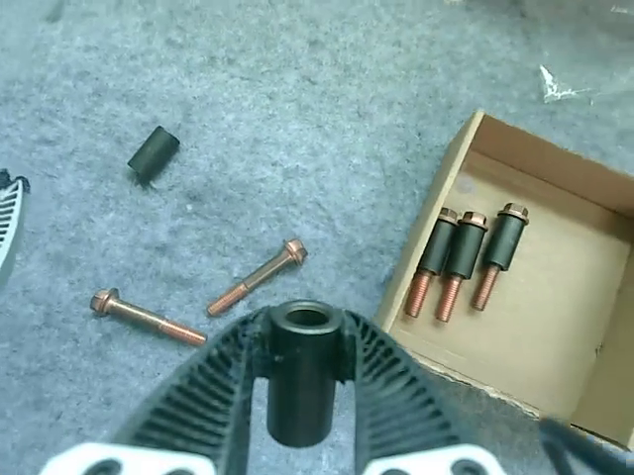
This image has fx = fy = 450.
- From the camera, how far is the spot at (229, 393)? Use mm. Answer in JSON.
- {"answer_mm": 91}
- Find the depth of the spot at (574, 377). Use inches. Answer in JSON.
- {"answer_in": 11.5}
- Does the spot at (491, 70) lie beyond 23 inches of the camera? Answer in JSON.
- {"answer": false}
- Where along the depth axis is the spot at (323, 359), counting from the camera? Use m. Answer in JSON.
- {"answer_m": 0.109}
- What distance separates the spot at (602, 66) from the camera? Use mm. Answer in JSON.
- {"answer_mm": 329}
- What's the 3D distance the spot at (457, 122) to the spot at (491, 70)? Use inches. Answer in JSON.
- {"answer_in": 1.9}
